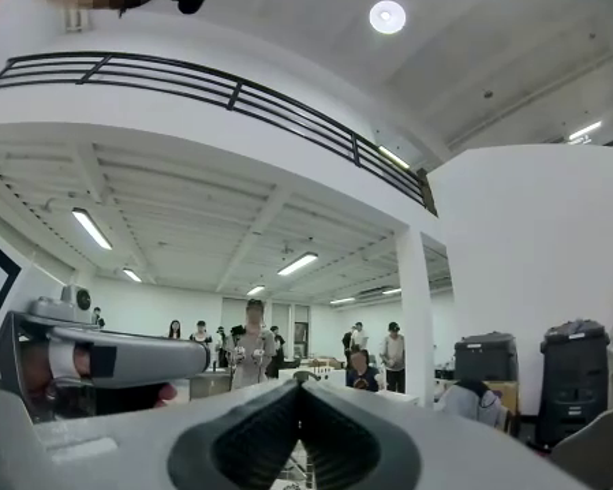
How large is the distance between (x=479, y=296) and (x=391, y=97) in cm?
436.2

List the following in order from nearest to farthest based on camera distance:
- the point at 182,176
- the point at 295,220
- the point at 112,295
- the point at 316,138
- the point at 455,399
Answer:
1. the point at 455,399
2. the point at 182,176
3. the point at 316,138
4. the point at 295,220
5. the point at 112,295

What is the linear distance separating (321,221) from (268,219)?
0.747 metres

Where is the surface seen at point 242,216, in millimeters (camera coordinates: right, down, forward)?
(-800, -373, 2525)

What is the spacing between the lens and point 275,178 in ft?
5.461

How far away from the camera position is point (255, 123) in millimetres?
1615

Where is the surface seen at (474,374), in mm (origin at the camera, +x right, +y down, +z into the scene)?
(1537, 1094, 1311)

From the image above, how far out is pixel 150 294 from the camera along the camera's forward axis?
15.786 ft

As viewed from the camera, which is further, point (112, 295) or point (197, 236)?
point (112, 295)

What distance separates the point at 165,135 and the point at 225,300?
17.403ft

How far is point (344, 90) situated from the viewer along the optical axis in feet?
10.872

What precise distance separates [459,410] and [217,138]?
2533 mm

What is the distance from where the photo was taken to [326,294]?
19.725ft

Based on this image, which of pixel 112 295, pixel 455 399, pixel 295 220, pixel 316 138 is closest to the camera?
pixel 455 399

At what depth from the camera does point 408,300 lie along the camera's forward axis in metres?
2.036

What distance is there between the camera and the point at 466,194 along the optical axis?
2.553 metres

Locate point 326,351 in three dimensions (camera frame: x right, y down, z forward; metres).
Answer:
(0.654, 3.247, 5.714)

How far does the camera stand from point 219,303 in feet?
18.238

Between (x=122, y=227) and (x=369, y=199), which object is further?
(x=122, y=227)

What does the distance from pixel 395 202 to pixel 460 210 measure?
4.039 feet

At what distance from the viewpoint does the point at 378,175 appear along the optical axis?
2.588m

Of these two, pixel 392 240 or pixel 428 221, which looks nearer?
pixel 428 221

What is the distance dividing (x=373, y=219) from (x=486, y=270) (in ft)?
5.250
